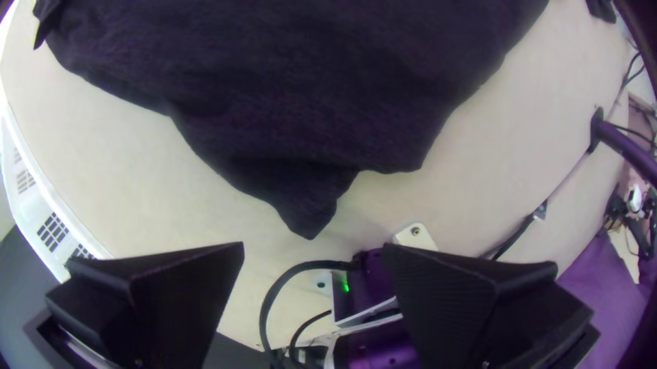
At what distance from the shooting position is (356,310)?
0.15 m

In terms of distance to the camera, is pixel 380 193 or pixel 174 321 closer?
pixel 174 321

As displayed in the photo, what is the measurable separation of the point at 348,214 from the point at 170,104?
0.479 ft

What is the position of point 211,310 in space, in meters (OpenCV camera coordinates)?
(-0.039, 0.047, 0.077)

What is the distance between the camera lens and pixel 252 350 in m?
0.32

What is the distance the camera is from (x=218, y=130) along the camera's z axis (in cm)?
12.7

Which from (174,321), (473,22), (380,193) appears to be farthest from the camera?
(380,193)

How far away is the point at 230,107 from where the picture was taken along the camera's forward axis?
4.99 inches

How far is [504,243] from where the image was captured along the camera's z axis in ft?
0.62

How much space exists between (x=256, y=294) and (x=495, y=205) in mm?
256

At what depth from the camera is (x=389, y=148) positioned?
13.5 cm

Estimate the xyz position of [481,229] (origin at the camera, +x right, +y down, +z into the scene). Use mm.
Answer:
(165, 40, 185)

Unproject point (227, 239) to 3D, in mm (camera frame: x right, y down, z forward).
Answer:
(-72, 43, 189)

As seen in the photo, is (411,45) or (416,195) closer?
(411,45)

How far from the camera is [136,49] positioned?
103 millimetres

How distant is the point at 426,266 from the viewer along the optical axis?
73mm

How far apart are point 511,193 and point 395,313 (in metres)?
0.16

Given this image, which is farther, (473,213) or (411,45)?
(473,213)

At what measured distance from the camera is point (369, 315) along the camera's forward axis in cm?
14.8

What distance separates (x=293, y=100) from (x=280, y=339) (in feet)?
1.04

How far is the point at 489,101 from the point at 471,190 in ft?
0.24

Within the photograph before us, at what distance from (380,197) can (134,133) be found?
0.631 ft

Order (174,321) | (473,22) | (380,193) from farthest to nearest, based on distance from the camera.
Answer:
(380,193), (473,22), (174,321)
